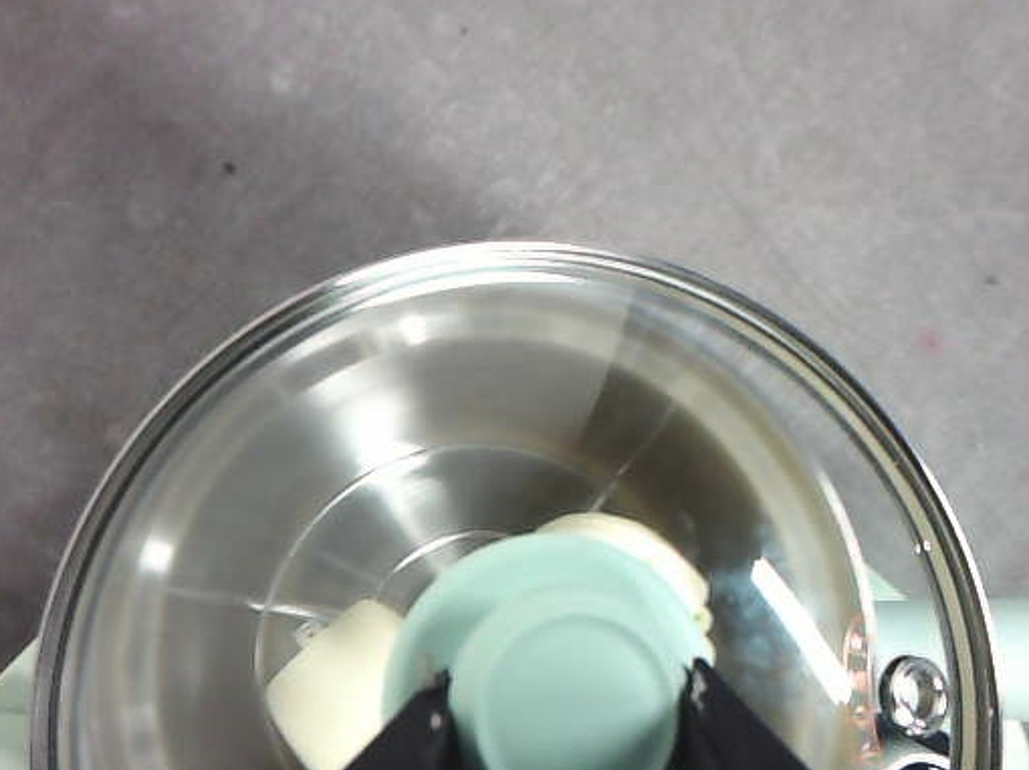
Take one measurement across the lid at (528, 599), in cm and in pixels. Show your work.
Actual size ≈ 15.3 cm
Opposite edges: (51, 599), (981, 599)
Apparent size = 981 − 51 = 930 px
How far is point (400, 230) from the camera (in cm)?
33.8
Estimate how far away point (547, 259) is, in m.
0.17
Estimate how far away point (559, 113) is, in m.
0.35
